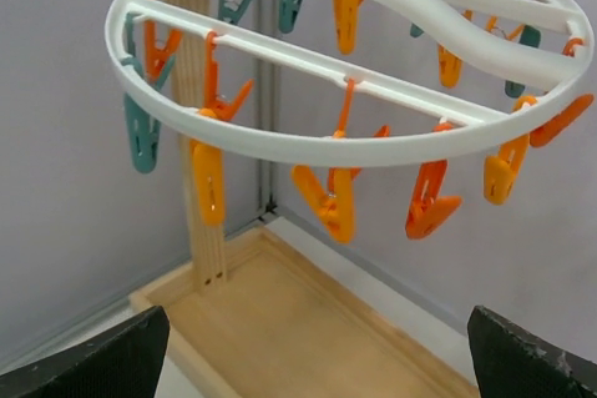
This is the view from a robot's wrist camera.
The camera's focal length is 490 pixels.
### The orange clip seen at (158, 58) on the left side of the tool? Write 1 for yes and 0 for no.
1

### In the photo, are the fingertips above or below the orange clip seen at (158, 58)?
below

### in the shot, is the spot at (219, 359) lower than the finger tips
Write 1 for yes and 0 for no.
1

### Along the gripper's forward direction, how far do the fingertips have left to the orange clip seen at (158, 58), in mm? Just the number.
266

